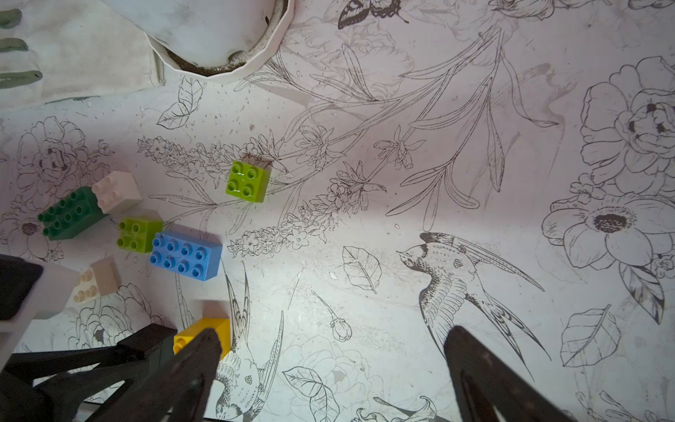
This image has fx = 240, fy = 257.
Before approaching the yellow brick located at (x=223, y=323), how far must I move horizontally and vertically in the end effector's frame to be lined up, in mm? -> 111 to the left; 119 down
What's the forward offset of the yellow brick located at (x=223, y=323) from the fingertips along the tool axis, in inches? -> 4.1
